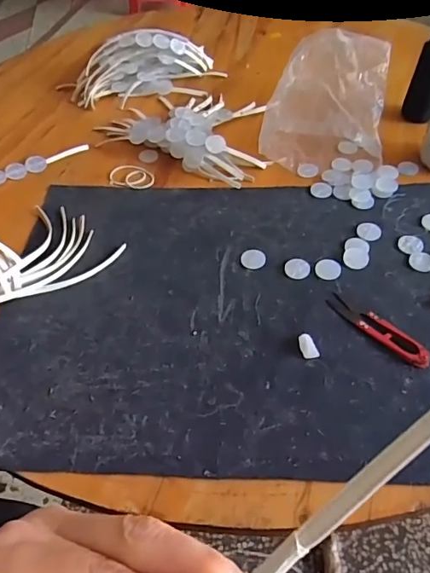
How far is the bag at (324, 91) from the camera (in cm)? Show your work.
Edges: (323, 29), (322, 169)
True size ≈ 18.6 cm
Size in pixels = √((323 - 322)² + (169 - 29)²) = 140 px
Focal length ≈ 480 px
Depth = focal length · true size / size in pixels = 480 · 18.6 / 140 = 63.8 cm
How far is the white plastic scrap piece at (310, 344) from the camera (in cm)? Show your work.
Edges: (301, 333), (313, 359)
True size ≈ 2.5 cm
Size in pixels = √((313 - 301)² + (359 - 333)²) = 29 px
Depth = focal length · true size / size in pixels = 480 · 2.5 / 29 = 41.4 cm
